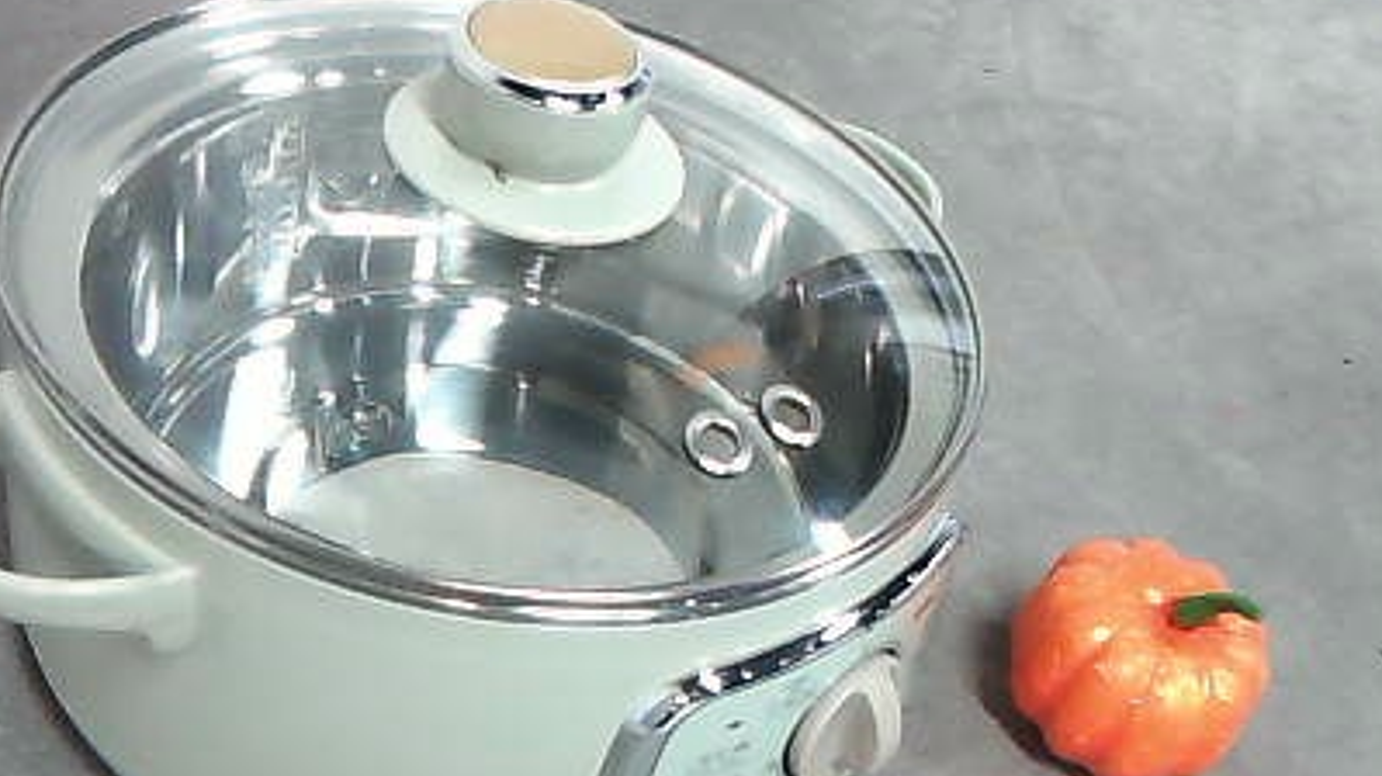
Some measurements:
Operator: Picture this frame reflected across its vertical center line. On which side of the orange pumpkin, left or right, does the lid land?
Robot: right
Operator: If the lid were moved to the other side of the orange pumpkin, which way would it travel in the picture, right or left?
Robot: right
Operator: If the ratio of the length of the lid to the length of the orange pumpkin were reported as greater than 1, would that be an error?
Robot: no
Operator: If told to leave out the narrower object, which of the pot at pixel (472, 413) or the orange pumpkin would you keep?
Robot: the pot
